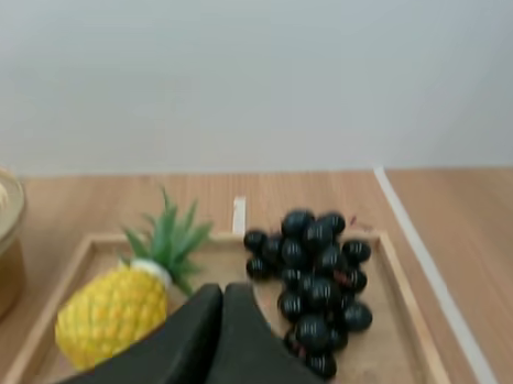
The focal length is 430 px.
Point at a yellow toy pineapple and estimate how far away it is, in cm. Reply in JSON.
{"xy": [122, 303], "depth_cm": 24.7}
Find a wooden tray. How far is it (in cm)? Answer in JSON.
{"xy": [392, 371], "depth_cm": 27.1}
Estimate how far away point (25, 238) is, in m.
0.398
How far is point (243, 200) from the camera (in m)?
0.456
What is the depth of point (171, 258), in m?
0.297
